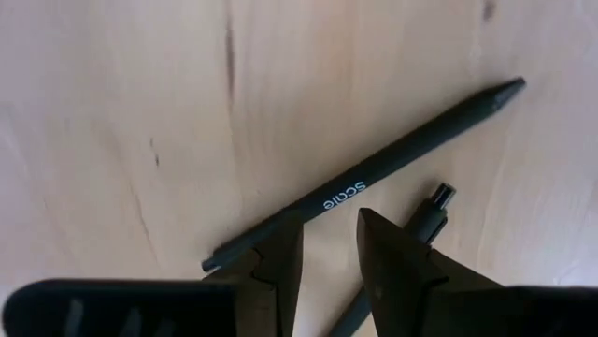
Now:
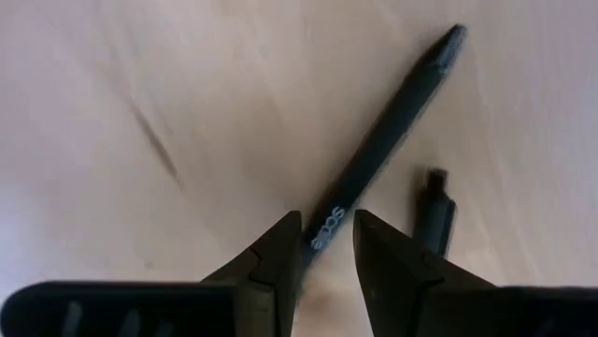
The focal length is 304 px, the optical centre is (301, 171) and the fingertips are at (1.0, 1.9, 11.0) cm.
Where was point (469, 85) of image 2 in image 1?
[503, 128]
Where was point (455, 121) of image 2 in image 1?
[478, 152]
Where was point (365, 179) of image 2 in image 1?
[388, 170]
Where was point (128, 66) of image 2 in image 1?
out of view
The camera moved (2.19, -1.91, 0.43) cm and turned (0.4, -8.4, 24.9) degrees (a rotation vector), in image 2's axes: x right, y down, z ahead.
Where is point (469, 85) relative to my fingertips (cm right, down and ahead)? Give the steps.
In image 1: (503, 128)
Lens distortion: small
Without the rotation = (503, 128) rotated by (-0.4, 8.4, -24.9) degrees = (530, 25)
Shift in x = 530 - 469 = 61 px
Pixels from centre = 530 - 301 = 229 px
Depth = (focal length * move right - pixels from centre * move ahead) / shift = (304 * 2.19 - 229 * 0.43) / 61 = (665.76 - 98.47) / 61 = 567.29 / 61 = 9.3 cm
Right of the camera = (x - centre x) * depth / focal length = (469 - 301) * 9.3 / 304 = 5.1 cm
Down from the camera = (y - centre y) * depth / focal length = (85 - 171) * 9.3 / 304 = -2.6 cm
From the fingertips = (right, down, depth) - fingertips = (5.1, -2.6, 9.3) - (1.0, 1.9, 11.0) = (4.1, -4.5, -1.7) cm
Would the fingertips close on that exact spot? no
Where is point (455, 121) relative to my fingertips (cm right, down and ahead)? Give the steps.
In image 1: (478, 152)
Lens distortion: small
Without the rotation = (478, 152) rotated by (-0.4, 8.4, -24.9) degrees = (514, 62)
Shift in x = 514 - 455 = 59 px
Pixels from centre = 514 - 301 = 213 px
Depth = (focal length * move right - pixels from centre * move ahead) / shift = (304 * 2.19 - 213 * 0.43) / 59 = (665.76 - 91.59) / 59 = 574.17 / 59 = 9.7 cm
Right of the camera = (x - centre x) * depth / focal length = (455 - 301) * 9.7 / 304 = 4.9 cm
Down from the camera = (y - centre y) * depth / focal length = (121 - 171) * 9.7 / 304 = -1.6 cm
From the fingertips = (right, down, depth) - fingertips = (4.9, -1.6, 9.7) - (1.0, 1.9, 11.0) = (3.9, -3.5, -1.3) cm
Would the fingertips close on that exact spot? no
